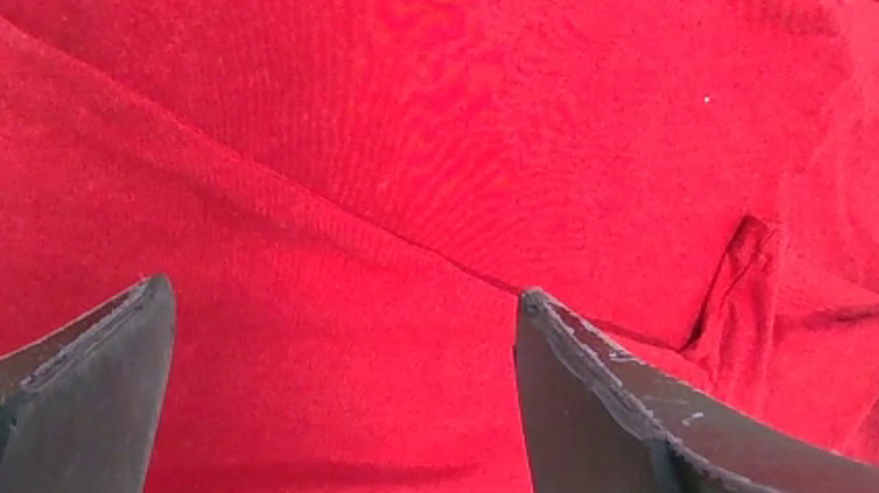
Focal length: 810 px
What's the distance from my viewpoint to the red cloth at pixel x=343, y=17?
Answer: 0.302 m or so.
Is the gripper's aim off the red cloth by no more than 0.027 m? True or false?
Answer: False
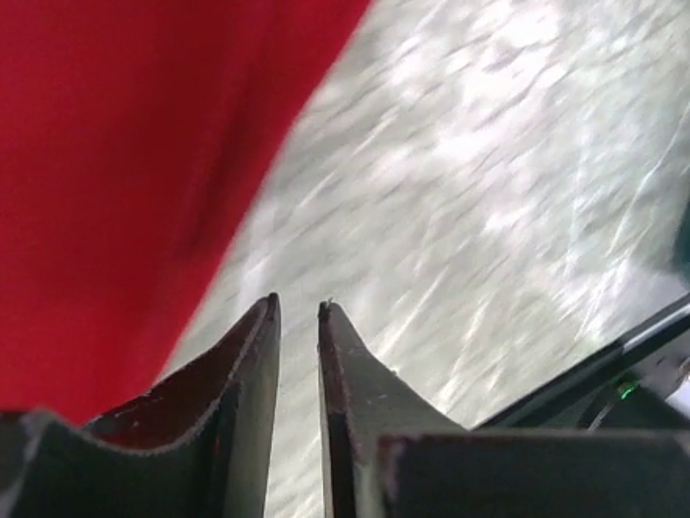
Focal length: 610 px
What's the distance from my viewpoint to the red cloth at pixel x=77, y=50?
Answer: 0.139 m or so.
